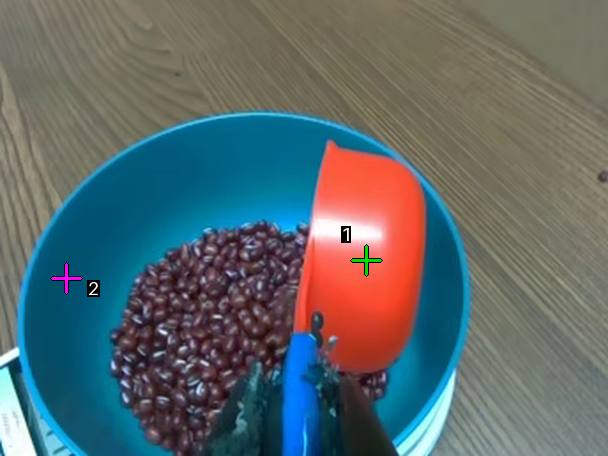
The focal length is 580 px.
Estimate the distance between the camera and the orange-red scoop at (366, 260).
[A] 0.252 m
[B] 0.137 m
[B] 0.137 m
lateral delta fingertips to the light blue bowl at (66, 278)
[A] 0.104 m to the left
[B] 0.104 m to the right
[A] 0.104 m to the left
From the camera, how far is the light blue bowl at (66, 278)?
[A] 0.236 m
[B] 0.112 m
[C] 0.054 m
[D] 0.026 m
[A] 0.236 m
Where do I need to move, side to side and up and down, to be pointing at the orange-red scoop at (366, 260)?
0.012 m to the right, 0.000 m up
